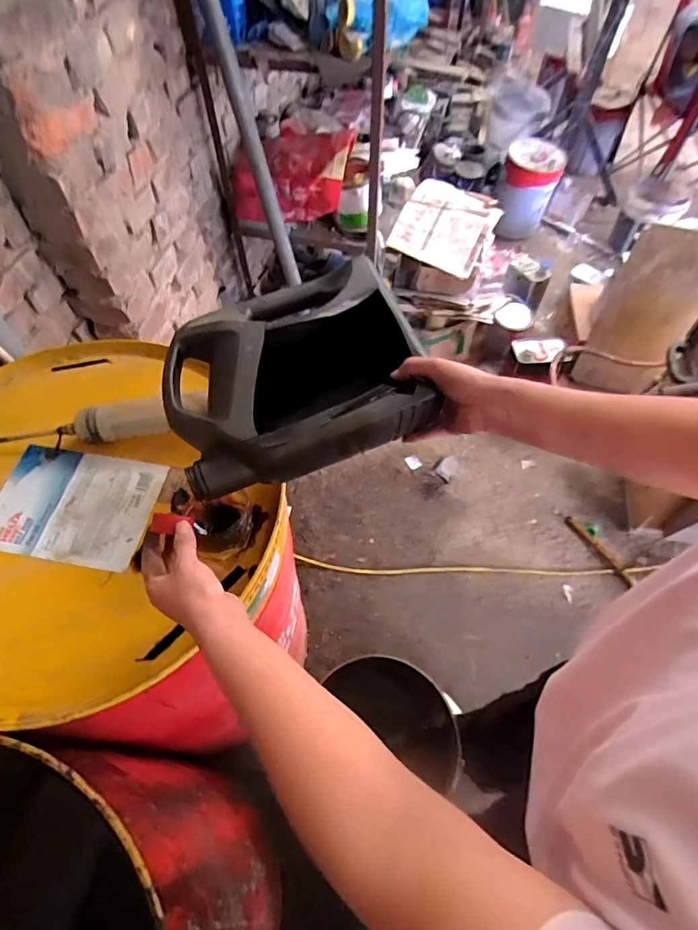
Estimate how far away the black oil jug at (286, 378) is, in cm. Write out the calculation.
Edge pixels: (171, 428), (414, 334)
Physical size: about 30.1 cm
Apparent size = sqrt((414 - 171)^2 + (428 - 334)^2) = 261 px
Focal length: about 490 px
Distance from the camera = focal length * physical size / apparent size = 490 * 30.1 / 261 = 56.5 cm
